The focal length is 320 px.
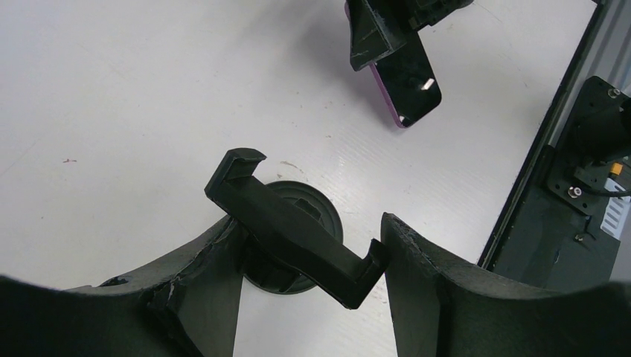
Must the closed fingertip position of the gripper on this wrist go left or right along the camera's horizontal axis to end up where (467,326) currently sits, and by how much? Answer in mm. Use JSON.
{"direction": "right", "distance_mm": 30}

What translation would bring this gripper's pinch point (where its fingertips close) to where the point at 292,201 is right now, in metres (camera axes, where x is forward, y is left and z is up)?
(0.184, 0.027, -0.002)

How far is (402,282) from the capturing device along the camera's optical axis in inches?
4.35

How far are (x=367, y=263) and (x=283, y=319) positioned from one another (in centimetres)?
22.0

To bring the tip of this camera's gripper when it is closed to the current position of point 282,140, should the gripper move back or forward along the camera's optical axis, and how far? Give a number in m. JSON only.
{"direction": "forward", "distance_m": 0.208}

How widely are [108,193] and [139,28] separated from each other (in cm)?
19.1

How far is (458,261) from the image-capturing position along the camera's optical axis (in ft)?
0.29

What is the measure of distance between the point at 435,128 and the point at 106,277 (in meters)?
0.38

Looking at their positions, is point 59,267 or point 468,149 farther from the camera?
point 468,149

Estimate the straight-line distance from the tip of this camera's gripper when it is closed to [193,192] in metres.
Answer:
0.22

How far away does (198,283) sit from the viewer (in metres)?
0.08

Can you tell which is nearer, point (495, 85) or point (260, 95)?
point (260, 95)

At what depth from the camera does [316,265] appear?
12.0 centimetres

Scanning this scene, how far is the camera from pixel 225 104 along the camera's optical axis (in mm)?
357

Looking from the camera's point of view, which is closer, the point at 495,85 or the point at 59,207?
the point at 59,207

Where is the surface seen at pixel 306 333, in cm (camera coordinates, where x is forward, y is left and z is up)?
(31.4, 1.3, -14.7)

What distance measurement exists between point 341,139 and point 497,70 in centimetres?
24.2

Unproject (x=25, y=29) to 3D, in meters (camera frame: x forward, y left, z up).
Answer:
(0.342, 0.317, 0.165)

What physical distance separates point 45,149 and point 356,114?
0.33 metres

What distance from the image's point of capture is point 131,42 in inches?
14.08

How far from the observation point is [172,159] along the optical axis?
0.33 metres

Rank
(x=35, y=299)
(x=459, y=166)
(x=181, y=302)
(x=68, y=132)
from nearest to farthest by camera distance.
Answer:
(x=35, y=299)
(x=181, y=302)
(x=68, y=132)
(x=459, y=166)

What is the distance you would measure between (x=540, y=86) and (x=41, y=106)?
59.5 centimetres

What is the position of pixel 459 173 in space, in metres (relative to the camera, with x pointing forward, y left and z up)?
(0.380, -0.164, 0.010)

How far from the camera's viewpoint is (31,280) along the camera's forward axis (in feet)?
0.95

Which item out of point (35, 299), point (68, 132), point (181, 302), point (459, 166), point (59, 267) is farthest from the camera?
point (459, 166)

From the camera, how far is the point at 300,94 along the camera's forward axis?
374mm
